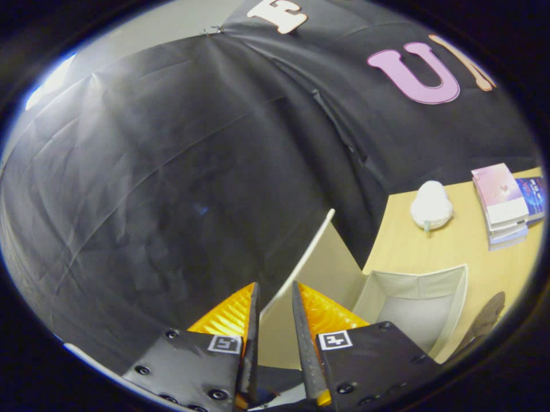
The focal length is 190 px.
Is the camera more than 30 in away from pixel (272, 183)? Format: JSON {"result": false}
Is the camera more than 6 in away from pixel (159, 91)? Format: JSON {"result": true}
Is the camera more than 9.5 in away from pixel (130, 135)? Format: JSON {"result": true}
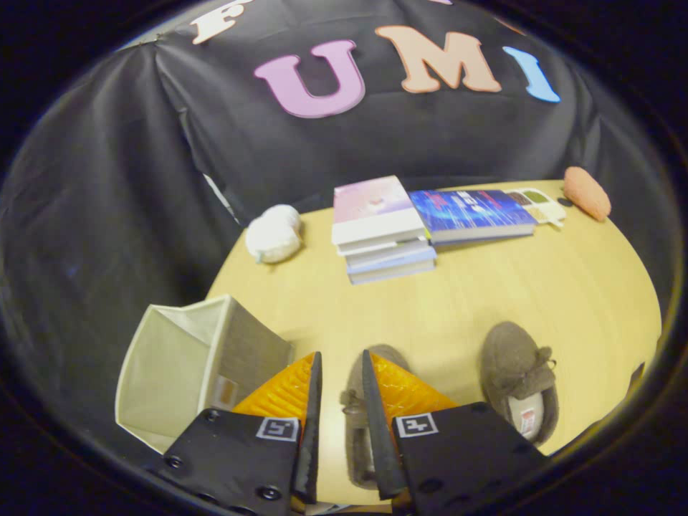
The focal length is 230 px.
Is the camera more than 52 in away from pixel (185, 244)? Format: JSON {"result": false}
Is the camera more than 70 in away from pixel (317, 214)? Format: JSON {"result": false}
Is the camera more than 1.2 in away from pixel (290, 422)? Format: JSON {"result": true}
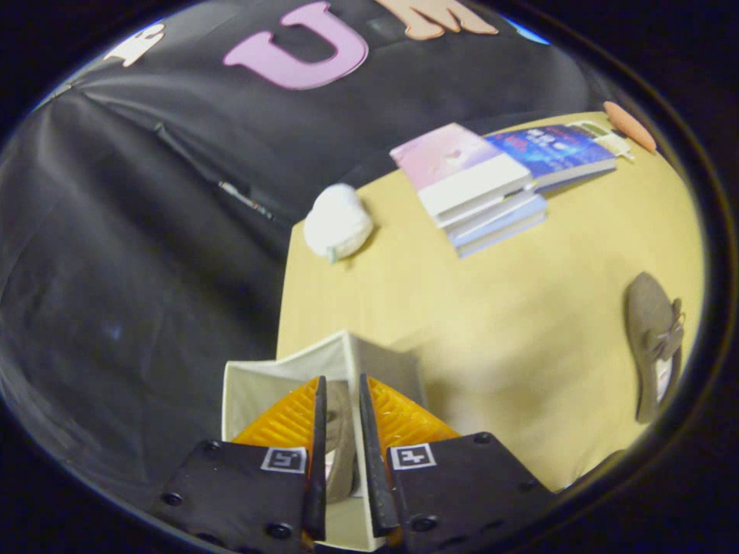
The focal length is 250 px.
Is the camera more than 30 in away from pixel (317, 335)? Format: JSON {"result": false}
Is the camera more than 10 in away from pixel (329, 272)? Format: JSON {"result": true}
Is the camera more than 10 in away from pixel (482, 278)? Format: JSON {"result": true}
